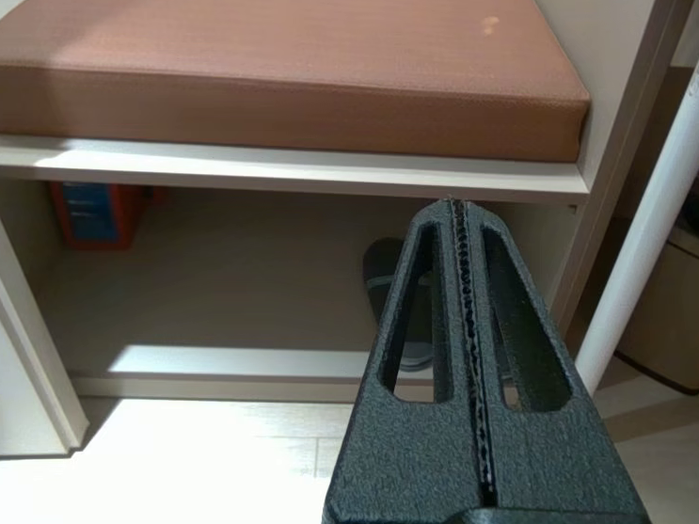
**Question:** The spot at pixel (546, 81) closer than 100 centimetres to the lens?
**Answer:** Yes.

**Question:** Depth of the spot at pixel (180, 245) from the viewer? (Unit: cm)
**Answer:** 108.7 centimetres.

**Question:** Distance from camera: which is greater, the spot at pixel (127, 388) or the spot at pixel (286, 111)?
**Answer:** The spot at pixel (127, 388).

